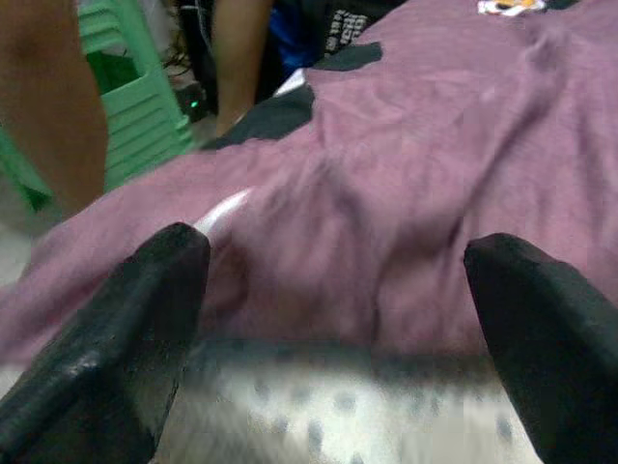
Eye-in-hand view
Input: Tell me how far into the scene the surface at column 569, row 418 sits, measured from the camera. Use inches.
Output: 2.6 in or so.
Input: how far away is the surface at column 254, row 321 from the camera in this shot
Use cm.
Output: Close to 13.1 cm.
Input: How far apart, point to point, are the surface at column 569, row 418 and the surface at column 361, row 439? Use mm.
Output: Around 80 mm.
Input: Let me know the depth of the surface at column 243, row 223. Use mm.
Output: Around 112 mm.
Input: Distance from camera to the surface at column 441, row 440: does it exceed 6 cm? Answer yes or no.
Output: Yes.
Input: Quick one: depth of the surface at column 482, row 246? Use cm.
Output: Looks like 9.6 cm.
